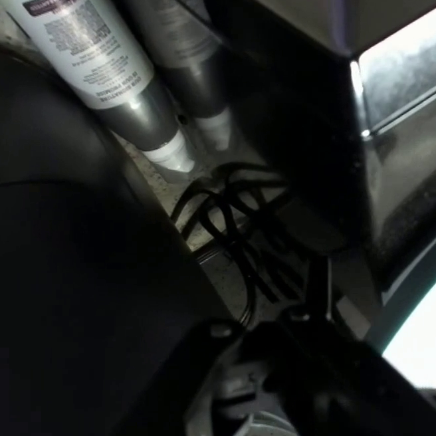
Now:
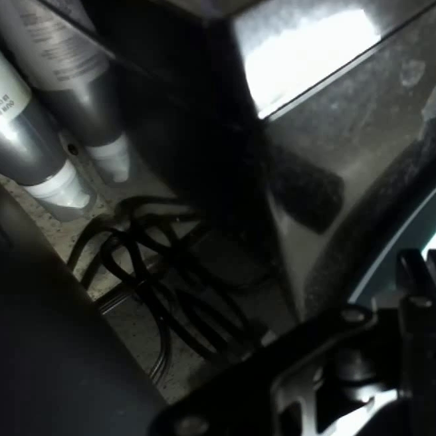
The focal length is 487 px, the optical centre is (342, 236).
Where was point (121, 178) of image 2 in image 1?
[222, 147]
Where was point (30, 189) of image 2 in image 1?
[147, 154]
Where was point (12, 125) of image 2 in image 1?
[138, 98]
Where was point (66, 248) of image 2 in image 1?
[170, 206]
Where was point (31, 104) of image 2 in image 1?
[154, 79]
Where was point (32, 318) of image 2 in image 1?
[158, 271]
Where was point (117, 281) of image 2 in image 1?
[210, 237]
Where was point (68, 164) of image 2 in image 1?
[178, 133]
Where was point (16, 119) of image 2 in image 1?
[141, 93]
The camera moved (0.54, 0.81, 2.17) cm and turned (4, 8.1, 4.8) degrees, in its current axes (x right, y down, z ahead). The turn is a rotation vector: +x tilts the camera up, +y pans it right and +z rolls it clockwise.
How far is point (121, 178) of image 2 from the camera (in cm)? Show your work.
Match in image 1: (222, 147)
Lens distortion: small
Corrected for the turn = (222, 147) rotated by (-4, -8.1, -4.8) degrees = (141, 192)
Shift in x = 141 - 121 = 20 px
Pixels from centre = 141 - 342 = -201 px
Depth = (focal length * move right - pixels from centre * move ahead) / shift = (487 * 0.54 - (-201) * 2.17) / 20 = (262.98 - (-436.17)) / 20 = 699.15 / 20 = 35.0 cm
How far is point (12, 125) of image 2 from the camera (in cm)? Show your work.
Match in image 1: (138, 98)
Lens distortion: small
Corrected for the turn = (138, 98) rotated by (-4, -8.1, -4.8) degrees = (45, 147)
Shift in x = 45 - 12 = 33 px
Pixels from centre = 45 - 342 = -297 px
Depth = (focal length * move right - pixels from centre * move ahead) / shift = (487 * 0.54 - (-297) * 2.17) / 33 = (262.98 - (-644.49)) / 33 = 907.47 / 33 = 27.5 cm
